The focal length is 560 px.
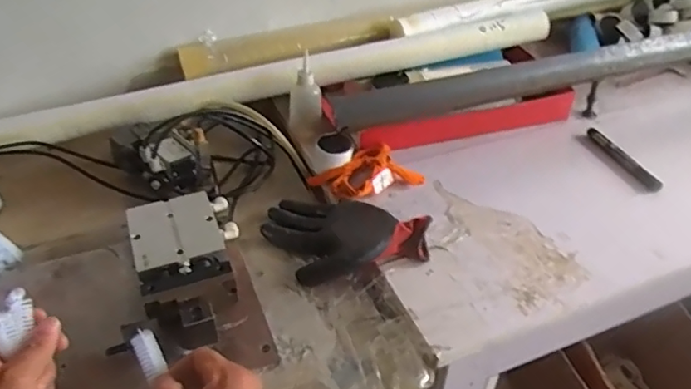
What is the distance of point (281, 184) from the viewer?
79.6cm

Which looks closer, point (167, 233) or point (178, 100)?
point (167, 233)

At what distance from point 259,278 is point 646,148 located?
0.641 meters

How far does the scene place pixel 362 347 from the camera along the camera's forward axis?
0.590 meters

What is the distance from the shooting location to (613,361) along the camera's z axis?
1349 mm

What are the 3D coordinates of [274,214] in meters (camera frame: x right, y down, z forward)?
(-0.092, 0.026, 0.735)

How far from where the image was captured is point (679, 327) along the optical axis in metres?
1.327

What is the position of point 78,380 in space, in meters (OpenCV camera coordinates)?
(-0.262, 0.182, 0.554)

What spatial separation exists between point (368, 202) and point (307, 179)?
9.8 cm

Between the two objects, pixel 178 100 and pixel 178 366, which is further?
pixel 178 100

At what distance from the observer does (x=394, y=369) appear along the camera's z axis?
566 millimetres

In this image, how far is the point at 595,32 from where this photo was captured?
118.5 cm

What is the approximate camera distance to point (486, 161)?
33.34 inches

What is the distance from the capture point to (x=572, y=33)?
3.935ft

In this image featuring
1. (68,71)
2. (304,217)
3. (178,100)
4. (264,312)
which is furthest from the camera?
(68,71)

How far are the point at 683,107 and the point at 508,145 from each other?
1.289ft

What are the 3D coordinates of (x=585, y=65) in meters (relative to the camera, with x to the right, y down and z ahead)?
(0.382, -0.206, 0.901)

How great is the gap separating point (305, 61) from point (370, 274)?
1.159 ft

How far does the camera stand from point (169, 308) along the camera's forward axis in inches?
22.79

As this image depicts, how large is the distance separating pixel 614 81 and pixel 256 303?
0.805 metres

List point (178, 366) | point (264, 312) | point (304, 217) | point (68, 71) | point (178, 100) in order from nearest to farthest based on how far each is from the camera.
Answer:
1. point (178, 366)
2. point (264, 312)
3. point (304, 217)
4. point (178, 100)
5. point (68, 71)

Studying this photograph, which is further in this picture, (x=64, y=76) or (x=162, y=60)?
(x=64, y=76)

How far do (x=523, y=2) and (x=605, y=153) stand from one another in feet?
1.209
